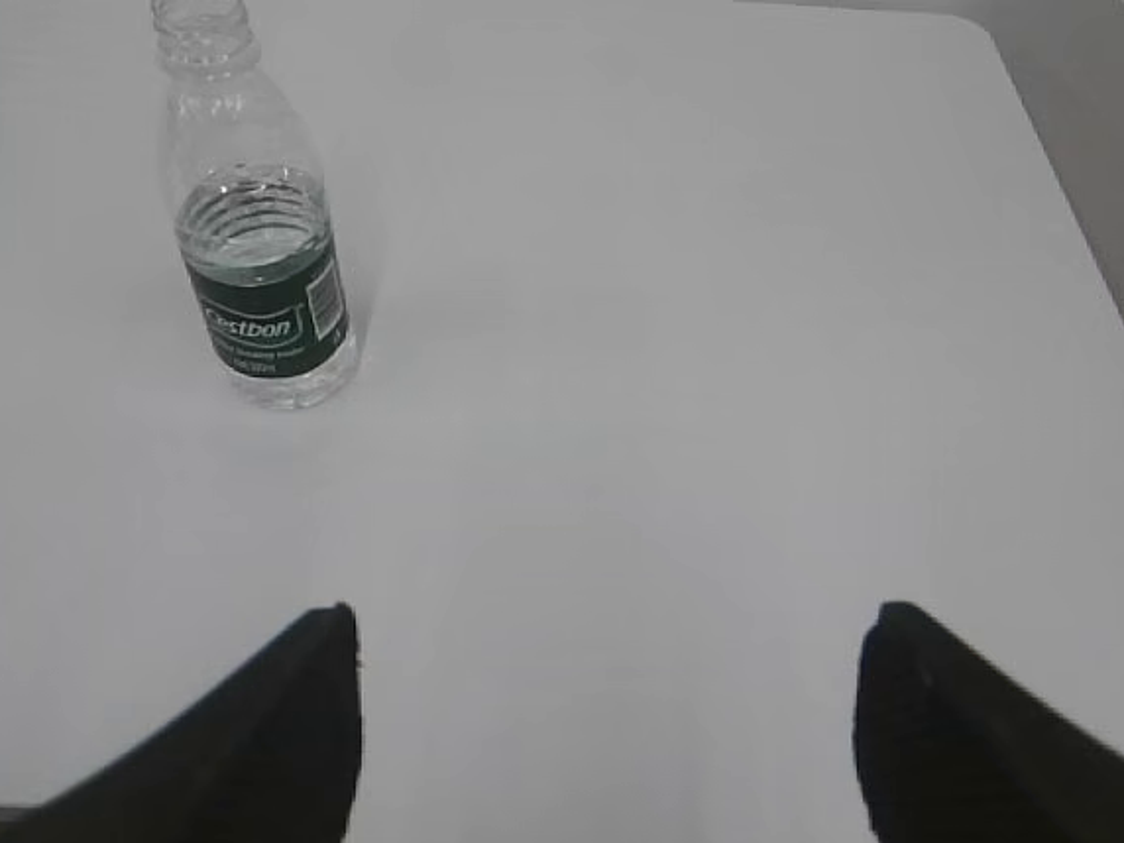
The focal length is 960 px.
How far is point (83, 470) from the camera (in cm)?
40.8
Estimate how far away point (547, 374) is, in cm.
46.2
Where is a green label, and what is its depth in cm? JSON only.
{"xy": [278, 329], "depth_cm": 39.0}
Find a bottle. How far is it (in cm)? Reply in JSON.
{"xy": [242, 177], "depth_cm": 35.2}
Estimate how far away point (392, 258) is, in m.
0.504
